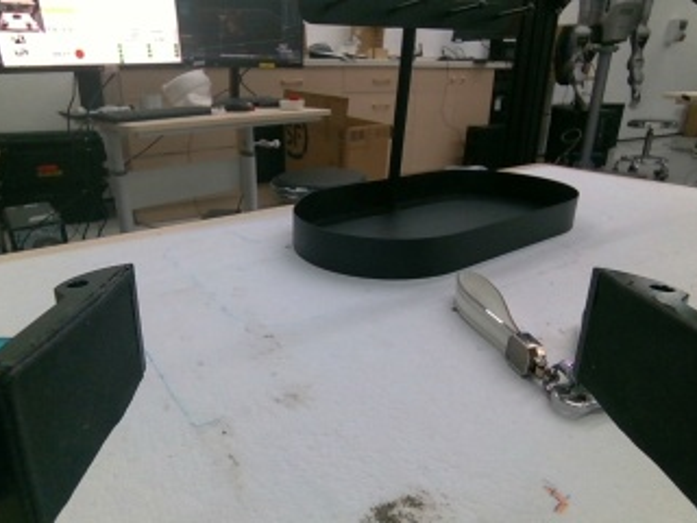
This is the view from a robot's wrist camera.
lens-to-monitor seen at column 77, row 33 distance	55.2 in.
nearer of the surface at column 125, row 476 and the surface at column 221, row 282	The surface at column 125, row 476.
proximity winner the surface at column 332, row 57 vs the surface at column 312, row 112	The surface at column 312, row 112.
